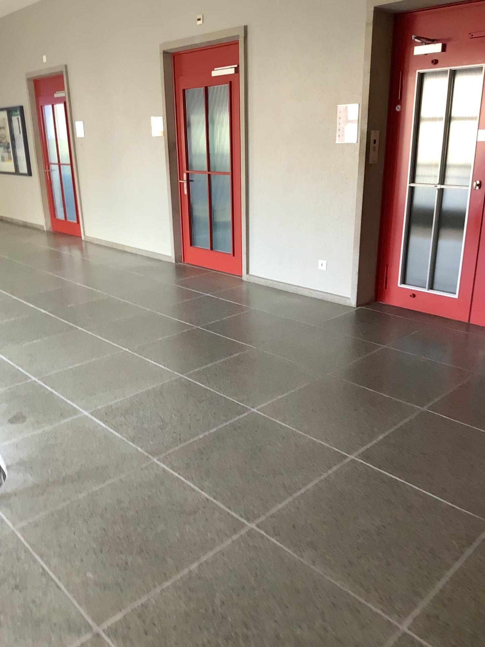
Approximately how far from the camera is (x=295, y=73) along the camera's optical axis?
4.68 metres

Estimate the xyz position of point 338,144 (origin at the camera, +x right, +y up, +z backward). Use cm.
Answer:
(82, 152, -464)

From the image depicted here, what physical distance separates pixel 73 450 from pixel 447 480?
1.80 meters

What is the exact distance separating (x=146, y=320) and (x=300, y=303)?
1.40 meters

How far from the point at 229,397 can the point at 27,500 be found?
1.29 meters

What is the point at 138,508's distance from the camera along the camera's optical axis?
2279mm

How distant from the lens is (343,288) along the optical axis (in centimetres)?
498

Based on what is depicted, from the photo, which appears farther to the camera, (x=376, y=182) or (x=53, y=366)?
(x=376, y=182)

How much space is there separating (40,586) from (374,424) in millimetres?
1788

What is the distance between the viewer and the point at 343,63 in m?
4.44

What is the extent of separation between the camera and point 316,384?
3.41 m

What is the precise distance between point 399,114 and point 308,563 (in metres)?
3.68

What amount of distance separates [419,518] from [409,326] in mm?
2411

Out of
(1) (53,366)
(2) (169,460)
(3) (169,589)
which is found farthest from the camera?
(1) (53,366)

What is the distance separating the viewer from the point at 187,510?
226cm

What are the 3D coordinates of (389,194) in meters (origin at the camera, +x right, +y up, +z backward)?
(1.24, 1.08, -4.60)

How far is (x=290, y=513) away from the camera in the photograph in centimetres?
224

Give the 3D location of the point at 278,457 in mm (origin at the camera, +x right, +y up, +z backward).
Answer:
(167, -662, -2631)

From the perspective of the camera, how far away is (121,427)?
2.92m

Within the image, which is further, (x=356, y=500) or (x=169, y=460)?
(x=169, y=460)

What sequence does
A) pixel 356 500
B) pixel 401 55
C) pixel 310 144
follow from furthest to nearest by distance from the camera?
pixel 310 144 > pixel 401 55 > pixel 356 500

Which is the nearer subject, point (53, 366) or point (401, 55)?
point (53, 366)

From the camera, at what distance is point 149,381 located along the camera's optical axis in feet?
11.4
